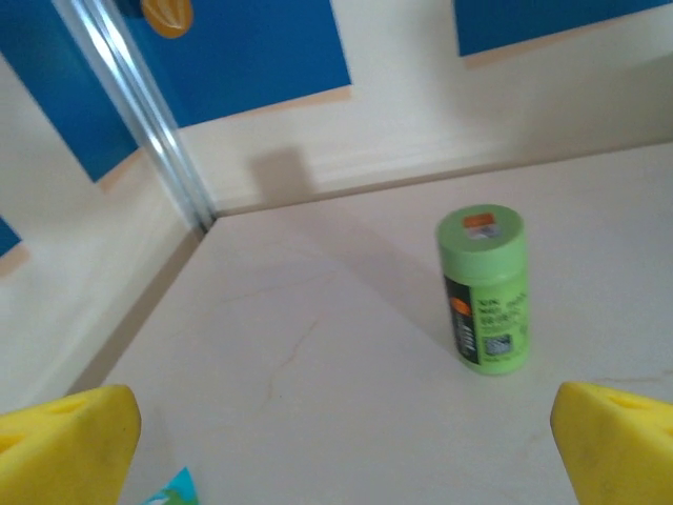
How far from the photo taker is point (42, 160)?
0.412 meters

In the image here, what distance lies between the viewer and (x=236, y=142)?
570 mm

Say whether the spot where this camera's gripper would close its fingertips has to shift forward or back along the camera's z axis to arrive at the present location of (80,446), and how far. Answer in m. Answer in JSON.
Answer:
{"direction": "back", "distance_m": 0.017}

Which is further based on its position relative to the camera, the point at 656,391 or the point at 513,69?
the point at 513,69

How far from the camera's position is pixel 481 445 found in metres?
0.245

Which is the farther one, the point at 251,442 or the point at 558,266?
the point at 558,266

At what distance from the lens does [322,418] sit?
0.291 meters

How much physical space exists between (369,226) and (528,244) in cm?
17.0

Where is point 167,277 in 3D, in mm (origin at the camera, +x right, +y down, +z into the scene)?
(-220, 33, 536)

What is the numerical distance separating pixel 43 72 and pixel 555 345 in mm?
537

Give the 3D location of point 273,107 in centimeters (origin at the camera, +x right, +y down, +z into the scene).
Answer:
(-8.1, -18.5, 53.0)

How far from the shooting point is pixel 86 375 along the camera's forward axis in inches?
16.61

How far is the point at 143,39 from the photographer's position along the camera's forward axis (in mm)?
505

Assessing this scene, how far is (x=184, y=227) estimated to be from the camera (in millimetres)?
619

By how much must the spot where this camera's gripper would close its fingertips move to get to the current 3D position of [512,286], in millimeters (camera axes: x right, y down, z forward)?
(99, -15, 142)

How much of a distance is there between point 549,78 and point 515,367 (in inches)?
13.39

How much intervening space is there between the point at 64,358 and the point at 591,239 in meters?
0.512

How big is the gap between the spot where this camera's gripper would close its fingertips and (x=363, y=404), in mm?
211

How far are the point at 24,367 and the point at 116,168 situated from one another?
24.4 centimetres

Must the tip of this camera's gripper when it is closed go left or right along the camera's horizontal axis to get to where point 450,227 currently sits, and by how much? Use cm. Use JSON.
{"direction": "right", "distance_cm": 6.6}

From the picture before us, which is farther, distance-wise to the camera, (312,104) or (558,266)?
(312,104)

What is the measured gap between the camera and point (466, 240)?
0.761 feet

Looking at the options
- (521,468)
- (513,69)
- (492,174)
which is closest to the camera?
(521,468)

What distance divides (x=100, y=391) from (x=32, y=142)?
428 mm

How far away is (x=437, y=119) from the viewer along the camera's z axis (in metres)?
0.500

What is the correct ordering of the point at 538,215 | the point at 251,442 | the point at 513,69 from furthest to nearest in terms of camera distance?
the point at 513,69 → the point at 538,215 → the point at 251,442

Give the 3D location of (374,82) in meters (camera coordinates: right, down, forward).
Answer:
(0.045, -0.200, 0.487)
